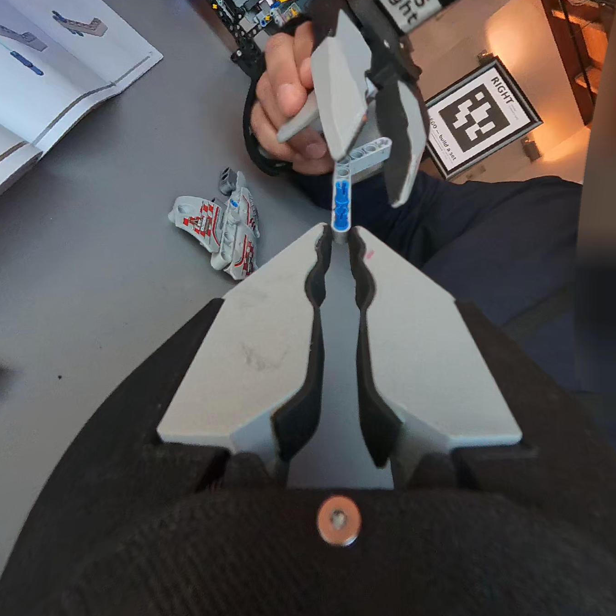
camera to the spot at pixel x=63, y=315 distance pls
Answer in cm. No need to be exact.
Roughly 14 cm

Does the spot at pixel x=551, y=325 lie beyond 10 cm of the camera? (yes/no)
Yes

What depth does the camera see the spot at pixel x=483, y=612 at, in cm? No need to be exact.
Roughly 5 cm

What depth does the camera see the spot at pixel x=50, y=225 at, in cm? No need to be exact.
Roughly 15 cm

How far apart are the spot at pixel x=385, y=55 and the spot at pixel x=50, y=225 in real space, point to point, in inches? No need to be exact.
Roughly 8 in

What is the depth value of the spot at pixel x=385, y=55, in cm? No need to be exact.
Roughly 20 cm

